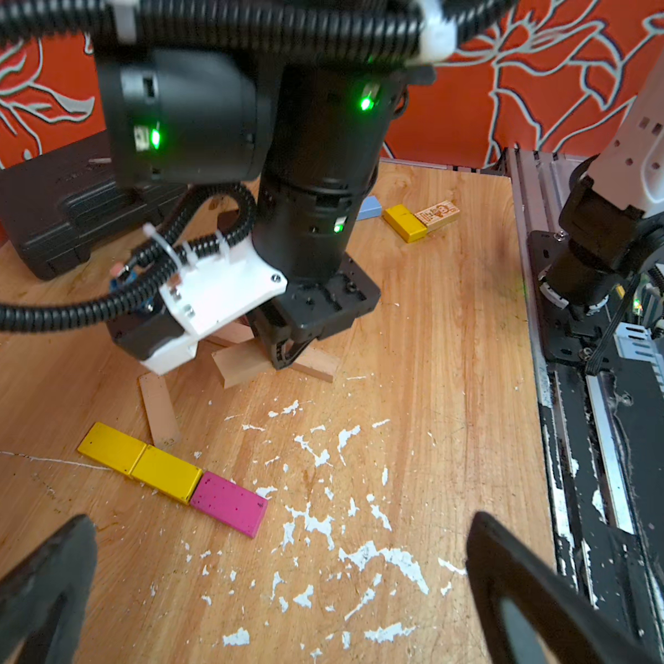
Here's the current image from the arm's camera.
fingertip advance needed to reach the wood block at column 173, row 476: 175 mm
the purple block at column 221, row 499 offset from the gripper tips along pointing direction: 157 mm
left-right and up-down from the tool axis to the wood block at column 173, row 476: left by 96 mm and down by 177 mm
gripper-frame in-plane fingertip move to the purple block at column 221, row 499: left by 51 mm and down by 184 mm
